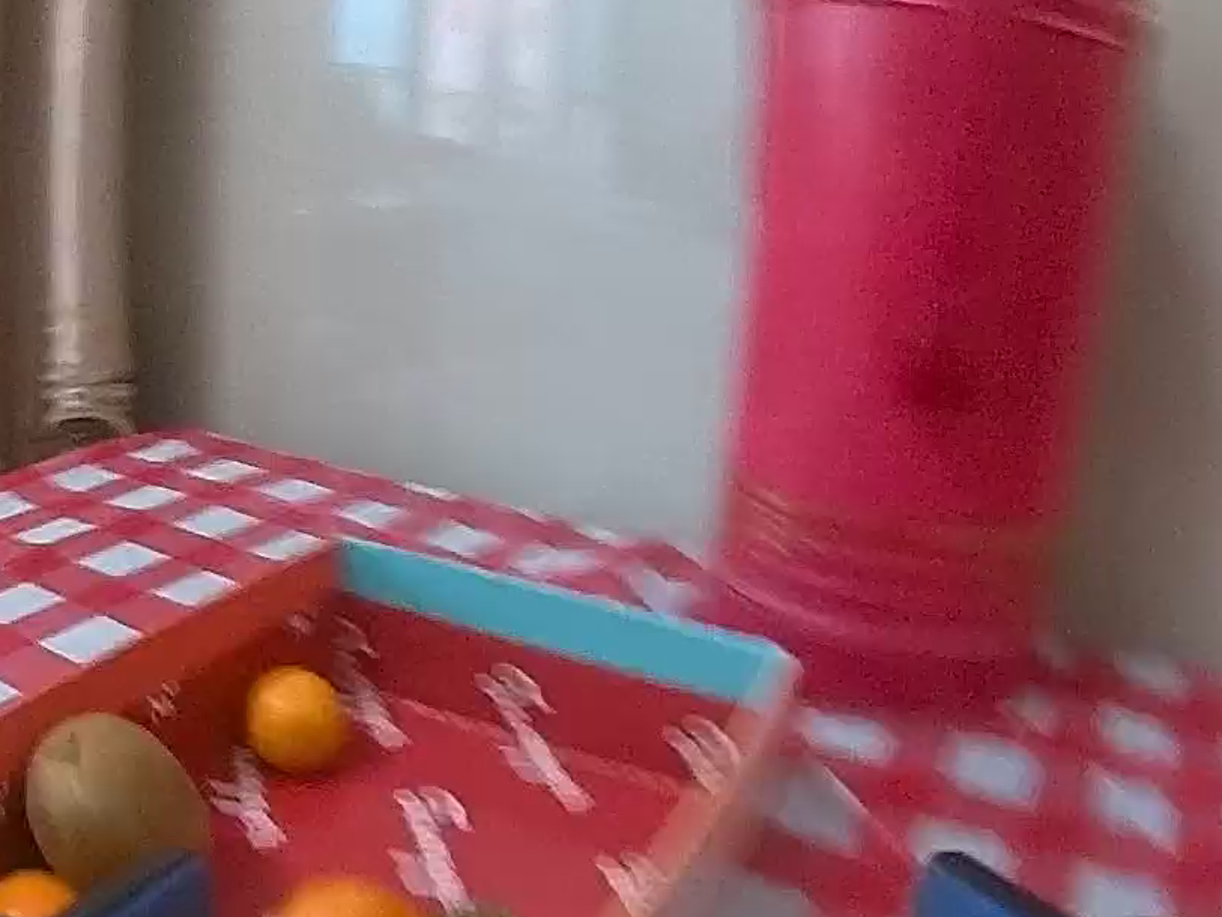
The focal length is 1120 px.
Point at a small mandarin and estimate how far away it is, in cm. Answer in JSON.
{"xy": [296, 722], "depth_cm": 34.1}
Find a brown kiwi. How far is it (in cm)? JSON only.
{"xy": [116, 797], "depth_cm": 25.6}
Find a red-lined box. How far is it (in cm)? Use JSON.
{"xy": [552, 617], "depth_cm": 36.7}
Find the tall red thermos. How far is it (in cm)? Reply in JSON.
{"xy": [928, 256], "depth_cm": 34.0}
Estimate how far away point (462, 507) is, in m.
0.597
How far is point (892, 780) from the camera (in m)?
0.378
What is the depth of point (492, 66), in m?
0.572
